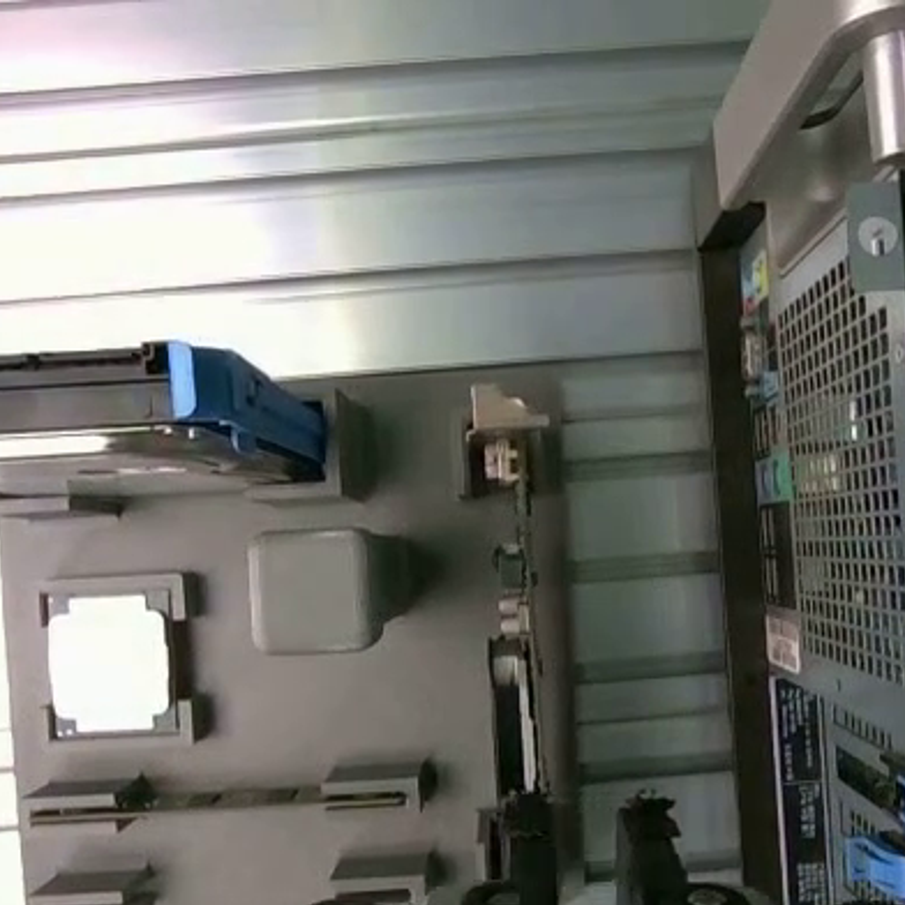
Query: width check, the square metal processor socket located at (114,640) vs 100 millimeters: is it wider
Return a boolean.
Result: false
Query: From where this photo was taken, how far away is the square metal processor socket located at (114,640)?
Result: 335 millimeters
